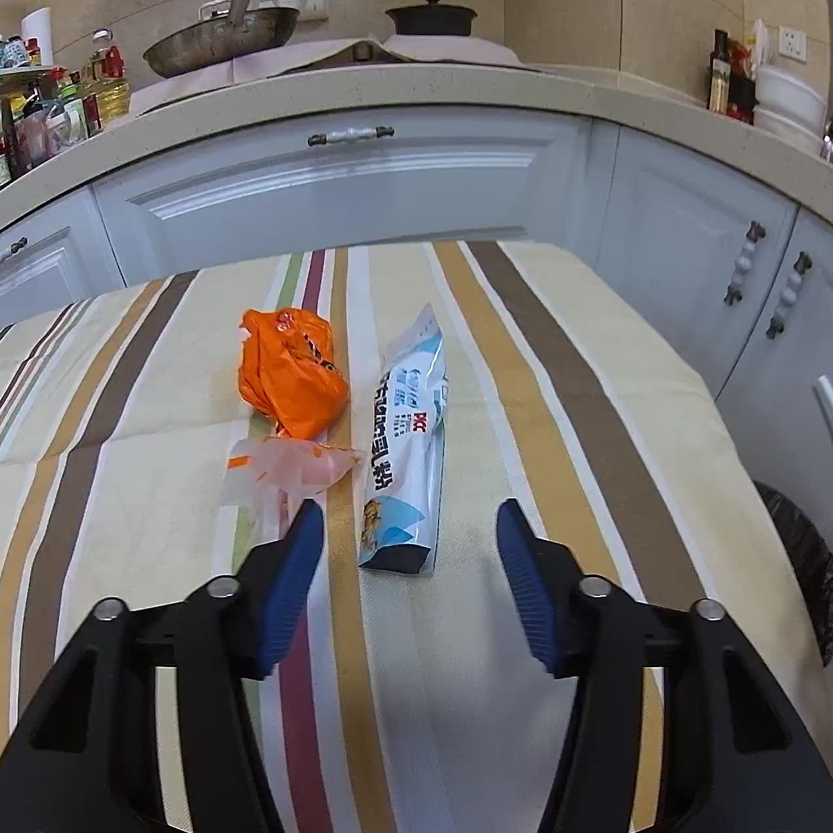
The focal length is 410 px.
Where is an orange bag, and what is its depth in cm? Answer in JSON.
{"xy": [290, 379], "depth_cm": 17.0}
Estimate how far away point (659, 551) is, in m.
0.14
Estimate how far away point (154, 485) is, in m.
0.17
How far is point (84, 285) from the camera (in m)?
0.47
